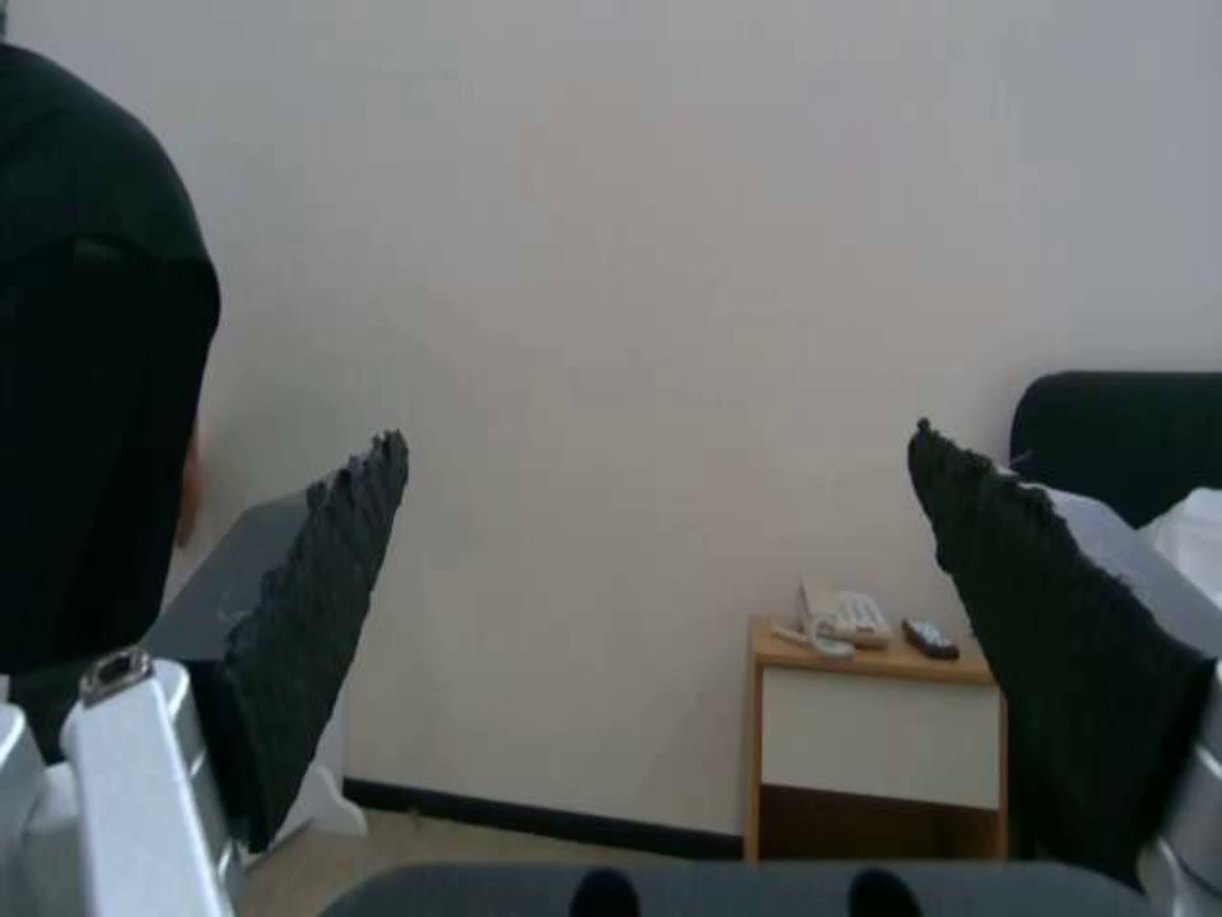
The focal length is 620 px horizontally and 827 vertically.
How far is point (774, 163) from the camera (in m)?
1.38
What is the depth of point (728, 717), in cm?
139.3
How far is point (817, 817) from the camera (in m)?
1.17
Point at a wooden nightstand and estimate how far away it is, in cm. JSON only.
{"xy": [876, 749], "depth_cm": 99.3}
